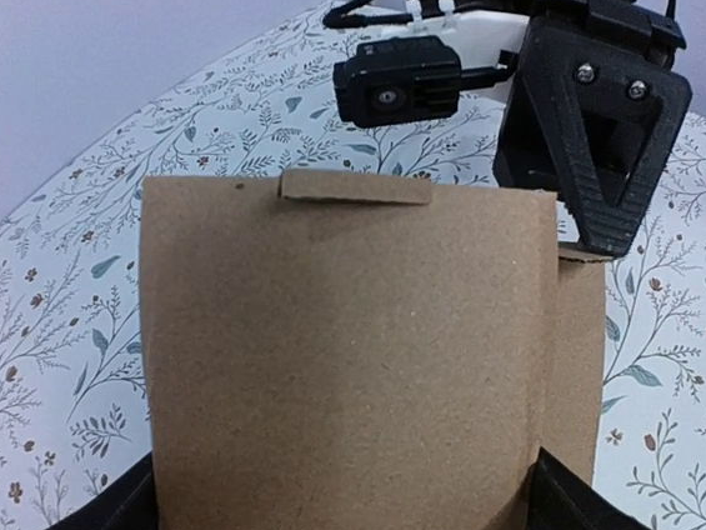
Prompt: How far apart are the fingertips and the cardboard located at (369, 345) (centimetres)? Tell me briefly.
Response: From the fingertips, the distance to the cardboard located at (369, 345) comes to 3.9cm.

